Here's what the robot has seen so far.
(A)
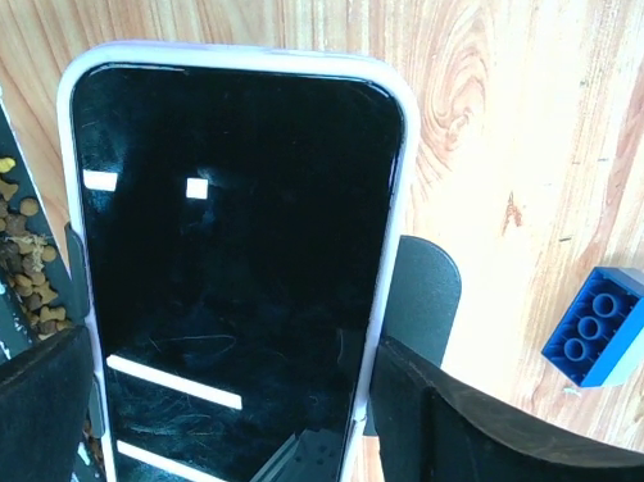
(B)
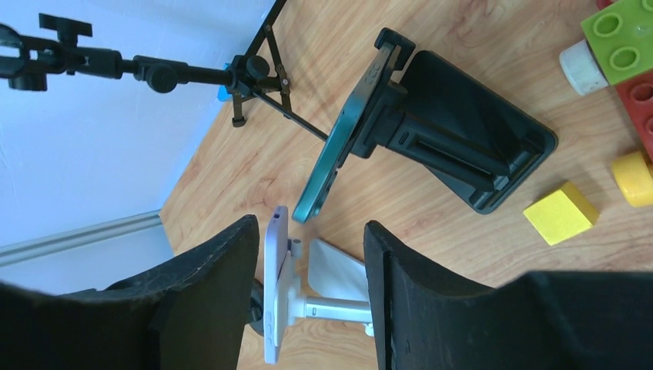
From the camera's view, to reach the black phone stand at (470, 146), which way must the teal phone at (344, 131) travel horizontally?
Right
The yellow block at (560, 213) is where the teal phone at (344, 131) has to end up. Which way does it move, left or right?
Right
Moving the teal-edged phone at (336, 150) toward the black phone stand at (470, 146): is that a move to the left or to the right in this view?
Right
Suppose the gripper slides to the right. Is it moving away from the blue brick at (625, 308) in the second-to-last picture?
No
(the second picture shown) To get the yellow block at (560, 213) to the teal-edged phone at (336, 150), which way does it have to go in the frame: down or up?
Up
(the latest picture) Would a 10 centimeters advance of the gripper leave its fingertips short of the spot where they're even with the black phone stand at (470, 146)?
No
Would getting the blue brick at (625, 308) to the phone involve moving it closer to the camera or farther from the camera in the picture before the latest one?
Closer
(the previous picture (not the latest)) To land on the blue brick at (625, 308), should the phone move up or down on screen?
Down
